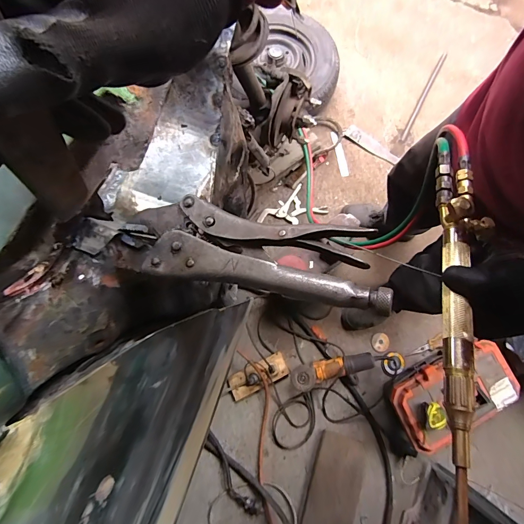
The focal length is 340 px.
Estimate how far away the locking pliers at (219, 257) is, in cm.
24.2
